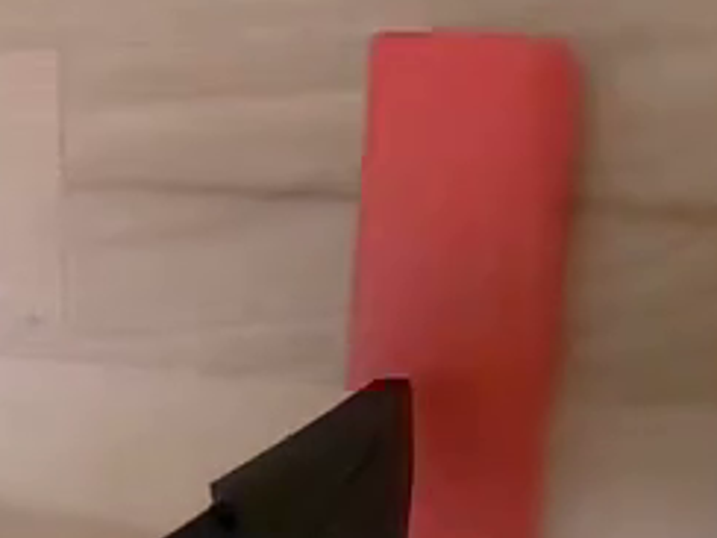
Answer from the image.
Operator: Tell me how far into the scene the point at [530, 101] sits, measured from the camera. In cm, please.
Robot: about 11.1 centimetres
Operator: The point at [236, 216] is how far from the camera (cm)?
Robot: about 14.3 centimetres
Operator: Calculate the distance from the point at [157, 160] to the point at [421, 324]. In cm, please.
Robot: about 5.3 centimetres
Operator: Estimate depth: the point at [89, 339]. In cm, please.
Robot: about 15.4 centimetres
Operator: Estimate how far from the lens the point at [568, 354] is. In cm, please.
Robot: about 12.4 centimetres
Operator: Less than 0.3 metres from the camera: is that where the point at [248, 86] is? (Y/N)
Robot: Y
